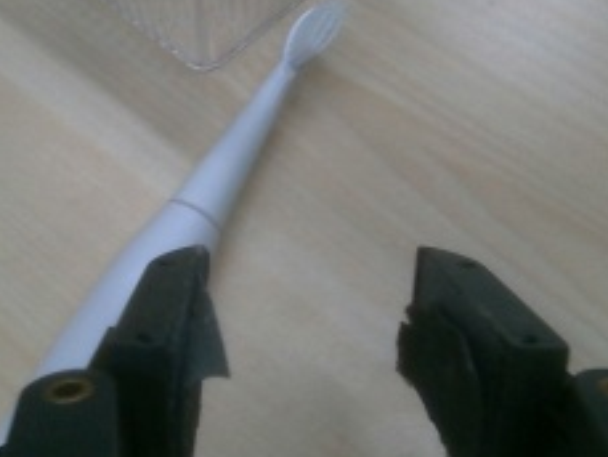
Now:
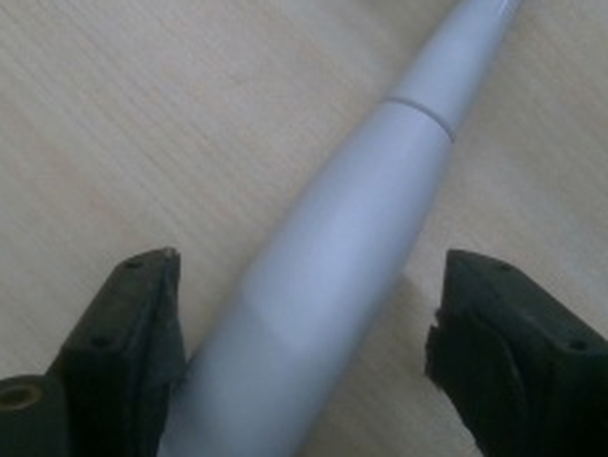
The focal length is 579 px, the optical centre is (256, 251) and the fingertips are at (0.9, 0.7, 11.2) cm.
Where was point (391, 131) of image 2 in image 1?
[168, 224]
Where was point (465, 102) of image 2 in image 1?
[226, 199]
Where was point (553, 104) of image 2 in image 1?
[312, 199]
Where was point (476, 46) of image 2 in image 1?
[233, 158]
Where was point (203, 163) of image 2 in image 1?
[44, 263]
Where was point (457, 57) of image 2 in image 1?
[218, 167]
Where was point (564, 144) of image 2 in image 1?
[323, 227]
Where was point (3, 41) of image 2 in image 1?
out of view
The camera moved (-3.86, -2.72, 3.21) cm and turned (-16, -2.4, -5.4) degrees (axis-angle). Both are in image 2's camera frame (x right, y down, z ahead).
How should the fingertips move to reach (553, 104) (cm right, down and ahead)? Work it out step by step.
In image 1: (312, 199)
Lens distortion: small
Without the rotation = (312, 199) rotated by (16, 2.4, 5.4) degrees = (354, 34)
Parallax in x = 354 − 553 = -199 px
Pixels from centre = 354 − 256 = 98 px
Depth = (focal length × move right − pixels from centre × move ahead) / parallax = (579 × (-3.86) − 98 × 3.21) / (-199) = (-2234.94 − 314.58) / (-199) = -2549.52 / (-199) = 12.8 cm
Right of the camera = (x − centre x) × depth / focal length = (553 − 256) × 12.8 / 579 = 6.6 cm
Down from the camera = (y − centre y) × depth / focal length = (104 − 251) × 12.8 / 579 = -3.2 cm
Offset = (right, down, depth) − fingertips = (6.6, -3.2, 12.8) − (0.9, 0.7, 11.2) = (5.7, -3.9, 1.6) cm
Between the fingers? no
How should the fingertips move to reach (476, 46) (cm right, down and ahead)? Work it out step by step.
In image 1: (233, 158)
Lens distortion: small
Without the rotation = (233, 158) rotated by (16, 2.4, 5.4) degrees = (274, -21)
Parallax in x = 274 − 476 = -202 px
Pixels from centre = 274 − 256 = 18 px
Depth = (focal length × move right − pixels from centre × move ahead) / parallax = (579 × (-3.86) − 18 × 3.21) / (-202) = (-2234.94 − 57.78) / (-202) = -2292.72 / (-202) = 11.4 cm
Right of the camera = (x − centre x) × depth / focal length = (476 − 256) × 11.4 / 579 = 4.3 cm
Down from the camera = (y − centre y) × depth / focal length = (46 − 251) × 11.4 / 579 = -4.0 cm
Offset = (right, down, depth) − fingertips = (4.3, -4.0, 11.4) − (0.9, 0.7, 11.2) = (3.4, -4.7, 0.2) cm
Between the fingers? no
